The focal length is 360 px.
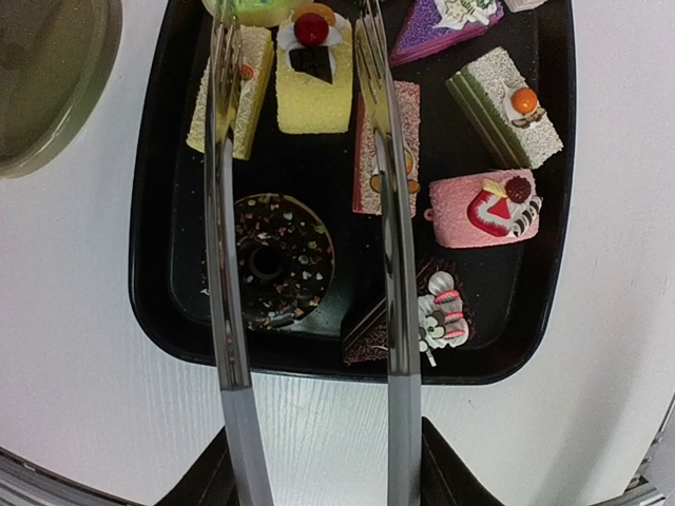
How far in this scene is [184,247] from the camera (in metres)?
0.195

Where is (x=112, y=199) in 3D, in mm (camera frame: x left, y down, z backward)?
(131, -32, -189)

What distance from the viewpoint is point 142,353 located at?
20.4 centimetres

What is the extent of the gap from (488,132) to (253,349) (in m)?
0.178

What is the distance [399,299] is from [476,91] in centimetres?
13.9

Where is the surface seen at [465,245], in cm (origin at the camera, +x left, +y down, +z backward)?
(-6.5, -0.4, -16.7)

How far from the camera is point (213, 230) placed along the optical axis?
0.257 ft

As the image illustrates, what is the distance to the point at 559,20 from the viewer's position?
0.166 m

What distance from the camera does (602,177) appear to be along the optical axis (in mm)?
203

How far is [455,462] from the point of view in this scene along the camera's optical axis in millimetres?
70

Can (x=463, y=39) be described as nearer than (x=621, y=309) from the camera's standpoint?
Yes

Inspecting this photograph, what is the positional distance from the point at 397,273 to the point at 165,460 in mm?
242

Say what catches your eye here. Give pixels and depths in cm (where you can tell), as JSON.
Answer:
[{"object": "black tray", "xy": [148, 285], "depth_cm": 18.1}, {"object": "pink cake", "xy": [480, 206], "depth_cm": 14.2}, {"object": "chocolate ring", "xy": [269, 258]}, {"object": "yellow cake", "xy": [311, 79], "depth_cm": 14.0}]

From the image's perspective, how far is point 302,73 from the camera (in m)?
0.139

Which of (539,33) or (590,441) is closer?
(539,33)

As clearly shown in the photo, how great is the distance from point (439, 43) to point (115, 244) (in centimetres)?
21.9

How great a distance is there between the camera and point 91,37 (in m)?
0.162

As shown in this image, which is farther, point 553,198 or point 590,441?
point 590,441
